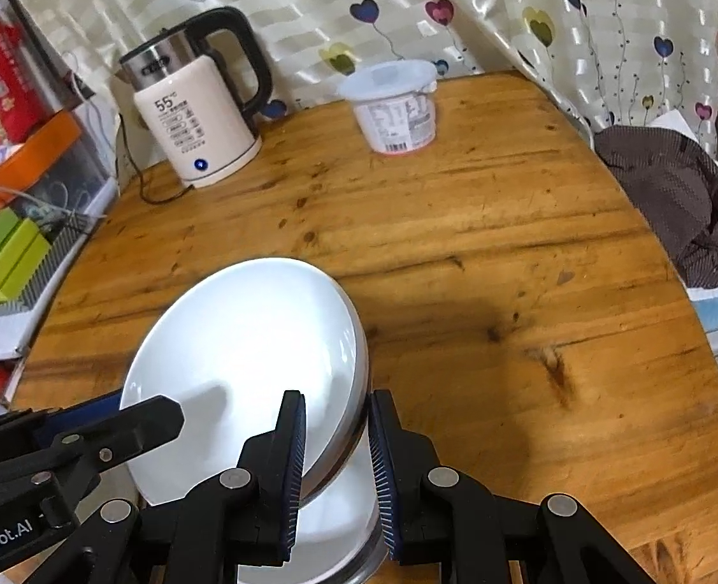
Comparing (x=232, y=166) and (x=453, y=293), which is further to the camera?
(x=232, y=166)

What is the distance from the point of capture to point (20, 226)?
516 millimetres

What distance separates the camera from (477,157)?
1.326 feet

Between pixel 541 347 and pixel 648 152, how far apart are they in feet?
1.883

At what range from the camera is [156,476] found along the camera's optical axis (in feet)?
0.414

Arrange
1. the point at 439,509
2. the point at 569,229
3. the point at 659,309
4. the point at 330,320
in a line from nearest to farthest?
the point at 439,509 → the point at 330,320 → the point at 659,309 → the point at 569,229

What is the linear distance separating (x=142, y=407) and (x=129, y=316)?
324 mm

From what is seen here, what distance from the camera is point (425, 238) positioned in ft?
1.129

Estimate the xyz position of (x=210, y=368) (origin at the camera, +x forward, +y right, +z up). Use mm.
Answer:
(169, -68, -35)

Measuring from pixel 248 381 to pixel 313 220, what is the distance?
26.3 centimetres

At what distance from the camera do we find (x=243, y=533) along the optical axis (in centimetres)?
6.4

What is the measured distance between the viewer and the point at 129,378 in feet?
0.489

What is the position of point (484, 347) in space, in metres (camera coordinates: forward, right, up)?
(0.261, 0.087, -0.038)

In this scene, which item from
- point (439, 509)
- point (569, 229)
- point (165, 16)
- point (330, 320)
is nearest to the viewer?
point (439, 509)

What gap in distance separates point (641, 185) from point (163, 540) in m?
0.768

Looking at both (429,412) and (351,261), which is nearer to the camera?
(429,412)

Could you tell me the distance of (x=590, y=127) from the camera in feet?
1.974

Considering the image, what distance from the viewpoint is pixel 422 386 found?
10.07 inches

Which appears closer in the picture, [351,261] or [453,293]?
[453,293]

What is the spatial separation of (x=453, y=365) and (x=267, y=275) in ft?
0.500

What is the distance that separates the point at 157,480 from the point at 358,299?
0.722 ft

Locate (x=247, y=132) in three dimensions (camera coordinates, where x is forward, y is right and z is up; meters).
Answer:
(0.537, -0.164, 0.241)

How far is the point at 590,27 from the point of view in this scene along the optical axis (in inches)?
19.89
